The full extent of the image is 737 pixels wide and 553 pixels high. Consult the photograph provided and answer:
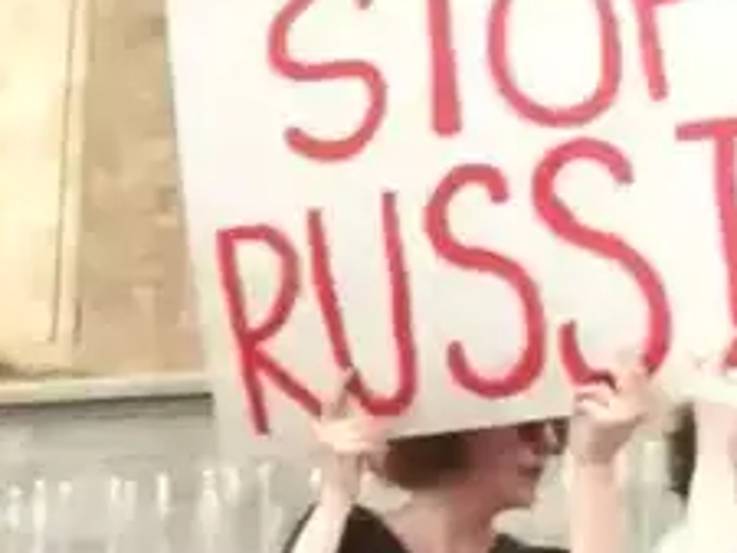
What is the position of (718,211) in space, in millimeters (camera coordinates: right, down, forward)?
(618, -116, 3103)

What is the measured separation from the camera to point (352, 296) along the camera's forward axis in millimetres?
3253

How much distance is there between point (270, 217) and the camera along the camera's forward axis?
3300mm

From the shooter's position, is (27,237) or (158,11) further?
(158,11)

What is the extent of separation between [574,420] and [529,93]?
63 cm

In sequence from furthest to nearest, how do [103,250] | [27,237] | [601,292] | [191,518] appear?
[103,250]
[27,237]
[191,518]
[601,292]

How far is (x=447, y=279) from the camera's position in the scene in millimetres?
3208

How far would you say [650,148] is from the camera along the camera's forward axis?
124 inches

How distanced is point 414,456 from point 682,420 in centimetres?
49

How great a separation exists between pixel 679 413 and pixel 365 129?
0.78m

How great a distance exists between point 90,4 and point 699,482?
1196 centimetres

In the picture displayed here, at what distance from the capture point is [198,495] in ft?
30.5

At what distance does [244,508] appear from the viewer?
9.16 metres

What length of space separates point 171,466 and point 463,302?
6437mm

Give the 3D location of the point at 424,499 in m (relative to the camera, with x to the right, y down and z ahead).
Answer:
(0.10, 0.40, 3.17)

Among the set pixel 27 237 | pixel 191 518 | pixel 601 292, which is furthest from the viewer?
pixel 27 237

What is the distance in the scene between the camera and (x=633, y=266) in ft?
10.2

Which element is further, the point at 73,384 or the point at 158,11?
the point at 158,11

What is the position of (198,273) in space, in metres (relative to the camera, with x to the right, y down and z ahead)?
(-0.32, -0.01, 3.32)

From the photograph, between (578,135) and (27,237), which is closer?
(578,135)

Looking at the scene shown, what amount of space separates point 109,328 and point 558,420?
1405 centimetres

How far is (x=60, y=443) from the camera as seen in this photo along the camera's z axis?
983 cm

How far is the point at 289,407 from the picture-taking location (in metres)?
3.27
